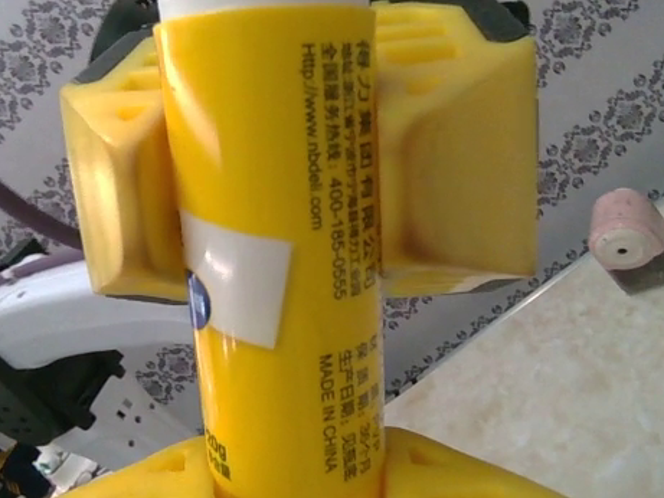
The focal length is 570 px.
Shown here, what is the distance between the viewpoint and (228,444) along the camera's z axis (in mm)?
72

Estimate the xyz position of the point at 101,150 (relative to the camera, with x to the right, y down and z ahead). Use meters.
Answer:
(-0.028, -0.012, 0.066)

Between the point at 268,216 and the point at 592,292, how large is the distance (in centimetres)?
64.6

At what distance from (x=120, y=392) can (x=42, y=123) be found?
40.0 centimetres

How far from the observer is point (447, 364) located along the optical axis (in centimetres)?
72.2

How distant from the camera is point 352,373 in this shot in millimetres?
71

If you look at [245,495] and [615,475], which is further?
[615,475]

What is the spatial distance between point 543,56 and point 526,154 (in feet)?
2.17

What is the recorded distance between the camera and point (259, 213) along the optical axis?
61mm

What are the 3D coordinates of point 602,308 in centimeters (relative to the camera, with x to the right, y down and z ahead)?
(27.9, 6.2, 60.9)

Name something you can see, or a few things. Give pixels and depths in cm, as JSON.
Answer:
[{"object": "yellow glue stick", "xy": [278, 261], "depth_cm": 6.3}]

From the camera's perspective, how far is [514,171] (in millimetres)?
76

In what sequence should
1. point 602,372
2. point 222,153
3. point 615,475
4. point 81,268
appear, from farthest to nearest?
point 602,372 > point 615,475 > point 81,268 > point 222,153

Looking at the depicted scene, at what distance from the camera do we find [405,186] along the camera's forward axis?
67mm

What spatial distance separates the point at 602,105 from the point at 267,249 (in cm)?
72.9

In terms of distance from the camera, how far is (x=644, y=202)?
0.57 metres

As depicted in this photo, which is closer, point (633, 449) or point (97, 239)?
point (97, 239)

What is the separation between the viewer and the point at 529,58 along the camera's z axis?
0.08 meters
